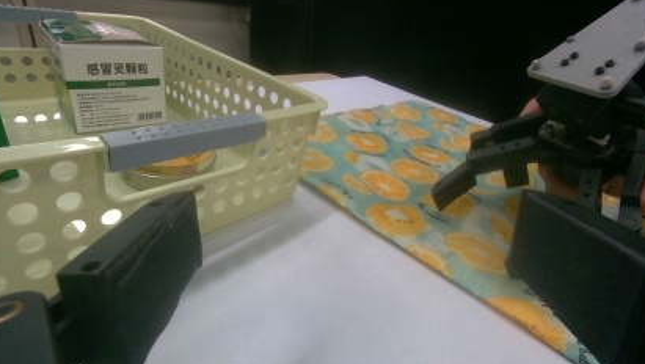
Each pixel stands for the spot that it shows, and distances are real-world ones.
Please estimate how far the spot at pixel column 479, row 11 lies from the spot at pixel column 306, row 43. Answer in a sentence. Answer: It comes to 0.739 m.
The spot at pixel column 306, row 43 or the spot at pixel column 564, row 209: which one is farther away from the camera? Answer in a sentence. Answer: It would be the spot at pixel column 306, row 43.
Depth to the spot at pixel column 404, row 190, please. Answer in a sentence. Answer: It's about 0.318 m away.
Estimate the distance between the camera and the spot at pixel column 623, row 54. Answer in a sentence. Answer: It's 0.189 m away.
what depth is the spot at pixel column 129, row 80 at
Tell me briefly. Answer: About 0.299 m.
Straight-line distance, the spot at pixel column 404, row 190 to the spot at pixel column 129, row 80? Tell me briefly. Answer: roughly 0.266 m
